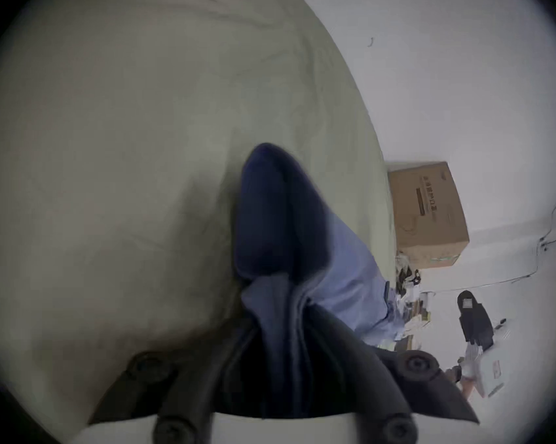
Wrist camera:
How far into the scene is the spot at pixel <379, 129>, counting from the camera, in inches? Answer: 35.3 inches
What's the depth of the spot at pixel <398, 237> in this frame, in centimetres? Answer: 95.3 centimetres
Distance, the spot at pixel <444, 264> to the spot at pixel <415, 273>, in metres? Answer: 0.449 metres
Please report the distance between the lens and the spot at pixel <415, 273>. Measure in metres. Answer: 0.849 metres
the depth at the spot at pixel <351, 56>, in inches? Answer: 22.7 inches
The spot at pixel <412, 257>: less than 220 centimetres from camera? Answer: yep
